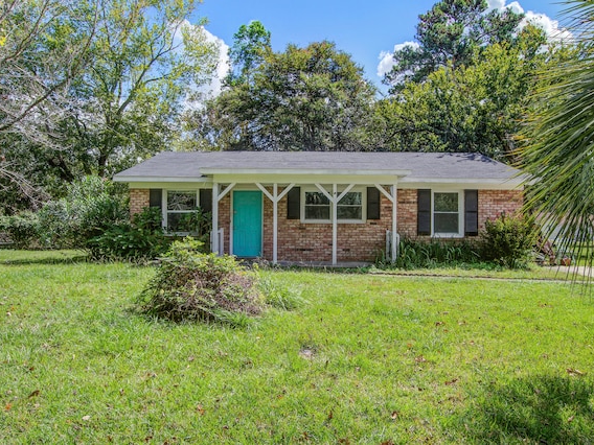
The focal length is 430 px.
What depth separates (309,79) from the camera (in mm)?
24600

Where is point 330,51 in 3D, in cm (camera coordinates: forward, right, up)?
(2635, 209, 1044)

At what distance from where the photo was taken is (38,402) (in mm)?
3522

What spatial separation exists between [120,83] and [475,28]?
23402 millimetres

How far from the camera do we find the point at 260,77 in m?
25.7

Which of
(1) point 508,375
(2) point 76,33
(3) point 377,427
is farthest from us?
(2) point 76,33

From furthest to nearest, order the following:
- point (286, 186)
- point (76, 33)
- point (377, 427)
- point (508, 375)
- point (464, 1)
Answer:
point (464, 1) > point (76, 33) > point (286, 186) > point (508, 375) > point (377, 427)

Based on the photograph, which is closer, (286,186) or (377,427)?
(377,427)

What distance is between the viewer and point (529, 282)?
31.2 feet

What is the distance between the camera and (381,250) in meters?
12.5

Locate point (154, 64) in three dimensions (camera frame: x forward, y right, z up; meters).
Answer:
(24.15, -7.90, 8.79)

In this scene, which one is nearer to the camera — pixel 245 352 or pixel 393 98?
pixel 245 352

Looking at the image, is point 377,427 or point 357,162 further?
point 357,162

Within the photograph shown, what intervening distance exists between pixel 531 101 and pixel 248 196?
35.3ft

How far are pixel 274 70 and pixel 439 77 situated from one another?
958 cm

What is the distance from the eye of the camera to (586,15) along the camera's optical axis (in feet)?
8.20

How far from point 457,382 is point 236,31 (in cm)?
3265

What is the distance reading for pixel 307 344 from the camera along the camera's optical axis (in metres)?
4.94

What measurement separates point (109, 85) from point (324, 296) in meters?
21.1

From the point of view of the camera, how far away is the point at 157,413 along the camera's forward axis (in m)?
3.37

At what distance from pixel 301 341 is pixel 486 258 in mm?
8958

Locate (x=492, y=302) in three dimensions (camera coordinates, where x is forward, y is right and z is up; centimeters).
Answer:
(724, 330, -135)

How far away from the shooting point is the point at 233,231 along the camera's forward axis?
1320 centimetres
